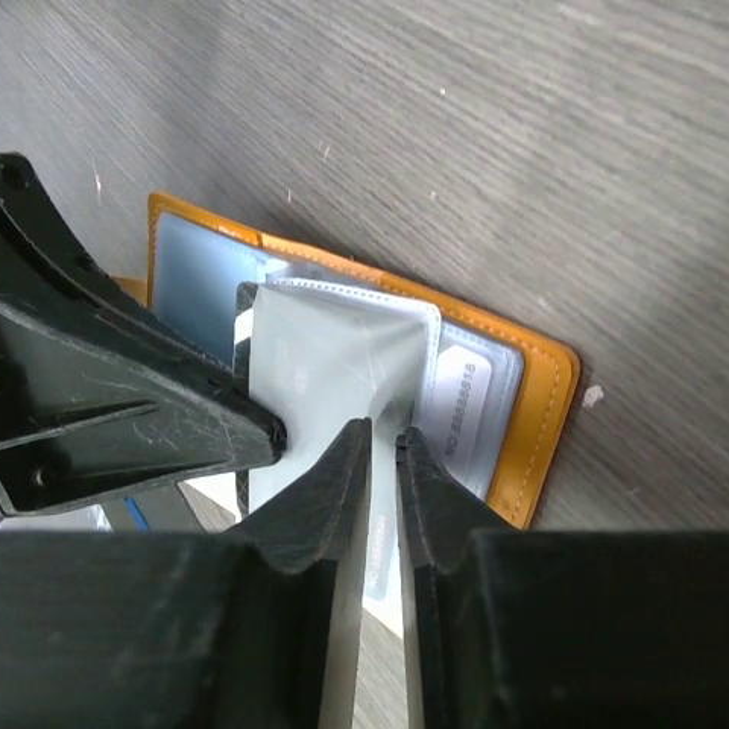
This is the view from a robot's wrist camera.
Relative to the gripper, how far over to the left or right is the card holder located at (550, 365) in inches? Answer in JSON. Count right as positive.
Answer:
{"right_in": 1.4}
